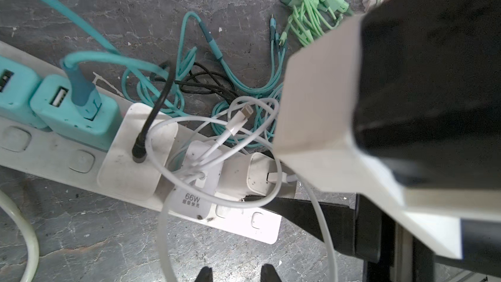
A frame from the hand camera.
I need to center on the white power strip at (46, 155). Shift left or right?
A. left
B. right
A
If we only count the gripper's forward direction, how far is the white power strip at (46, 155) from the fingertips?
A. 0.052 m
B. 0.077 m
B
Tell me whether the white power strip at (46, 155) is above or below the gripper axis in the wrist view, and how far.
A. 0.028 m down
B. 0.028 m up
B
